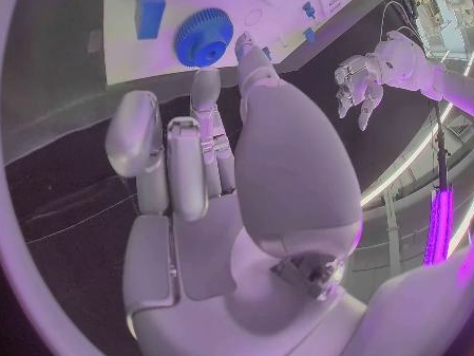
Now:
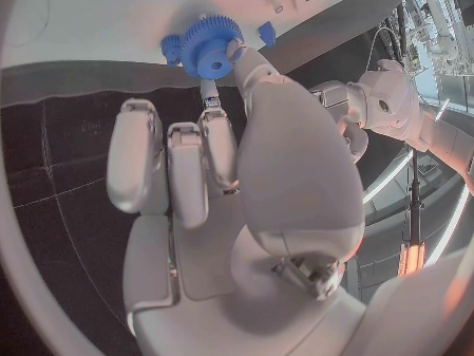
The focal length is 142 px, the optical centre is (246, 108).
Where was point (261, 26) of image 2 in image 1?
[305, 31]
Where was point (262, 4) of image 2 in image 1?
[307, 21]
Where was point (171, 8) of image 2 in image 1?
[270, 35]
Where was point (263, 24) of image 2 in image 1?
[306, 30]
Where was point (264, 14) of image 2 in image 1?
[308, 25]
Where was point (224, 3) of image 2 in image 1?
[291, 27]
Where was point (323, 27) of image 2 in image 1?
[342, 17]
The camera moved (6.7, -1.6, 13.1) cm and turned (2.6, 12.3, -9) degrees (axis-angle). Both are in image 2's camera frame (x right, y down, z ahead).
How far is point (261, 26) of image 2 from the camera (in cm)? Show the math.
In image 1: (305, 31)
Lens distortion: too large to triangulate
Depth ≈ 18.3 cm
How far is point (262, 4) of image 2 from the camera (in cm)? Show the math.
In image 1: (307, 21)
Lens distortion: too large to triangulate
Depth ≈ 14.3 cm
